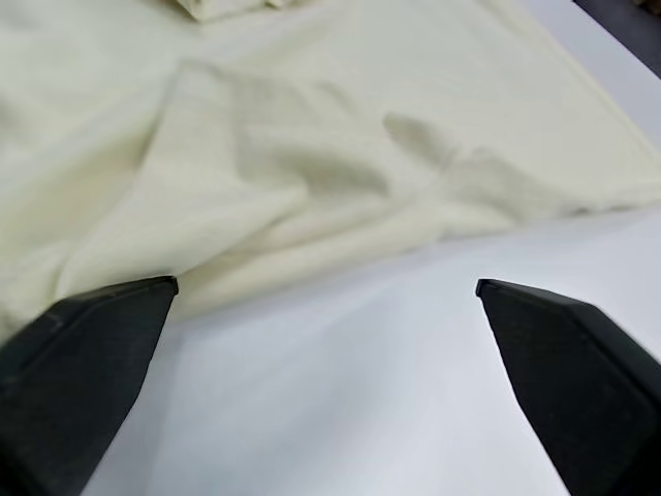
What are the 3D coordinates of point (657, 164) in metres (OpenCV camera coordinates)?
(0.272, -0.083, 0.255)

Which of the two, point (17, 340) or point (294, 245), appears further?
point (294, 245)

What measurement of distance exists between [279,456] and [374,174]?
11.1 cm

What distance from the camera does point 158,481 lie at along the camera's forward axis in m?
0.090

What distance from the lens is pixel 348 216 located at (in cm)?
12.4

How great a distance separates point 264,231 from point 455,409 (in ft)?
0.327

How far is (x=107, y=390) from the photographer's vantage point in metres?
0.069

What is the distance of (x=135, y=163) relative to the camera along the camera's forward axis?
0.109 m

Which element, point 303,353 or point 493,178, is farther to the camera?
point 493,178

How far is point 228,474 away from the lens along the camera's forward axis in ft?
0.315

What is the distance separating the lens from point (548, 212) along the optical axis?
0.582 ft

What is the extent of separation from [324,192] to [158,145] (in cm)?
6.0

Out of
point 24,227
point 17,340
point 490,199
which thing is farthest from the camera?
point 490,199

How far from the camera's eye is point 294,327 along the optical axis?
0.401 feet

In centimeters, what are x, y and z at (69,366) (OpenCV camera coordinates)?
(-4.8, 1.9, 5.8)

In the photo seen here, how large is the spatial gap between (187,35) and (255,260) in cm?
14.5

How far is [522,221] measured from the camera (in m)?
0.168

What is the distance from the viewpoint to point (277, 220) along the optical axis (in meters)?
0.110

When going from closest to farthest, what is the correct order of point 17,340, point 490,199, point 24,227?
point 17,340
point 24,227
point 490,199

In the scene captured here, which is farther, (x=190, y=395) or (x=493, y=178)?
(x=493, y=178)

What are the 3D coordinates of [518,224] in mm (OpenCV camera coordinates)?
(101, -22, 169)

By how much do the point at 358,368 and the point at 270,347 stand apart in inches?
1.38

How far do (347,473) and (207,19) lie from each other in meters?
0.231
